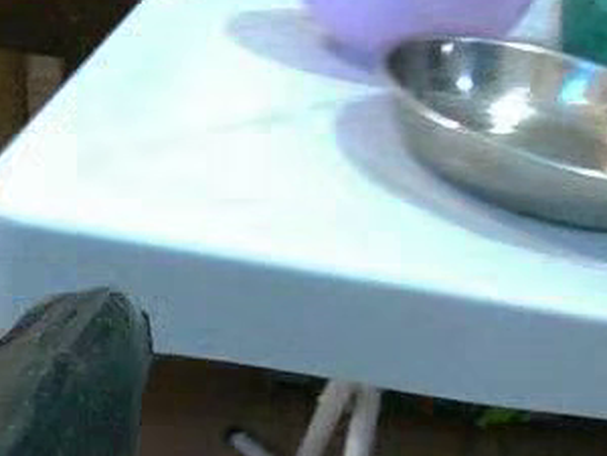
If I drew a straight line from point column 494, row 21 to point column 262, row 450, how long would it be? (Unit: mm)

769 millimetres

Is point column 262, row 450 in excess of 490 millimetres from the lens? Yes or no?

Yes

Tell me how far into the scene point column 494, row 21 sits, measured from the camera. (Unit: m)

0.402 metres

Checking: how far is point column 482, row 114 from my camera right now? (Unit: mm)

356 millimetres

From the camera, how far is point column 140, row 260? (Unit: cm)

23.0 centimetres

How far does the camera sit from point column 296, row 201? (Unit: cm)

26.7 centimetres

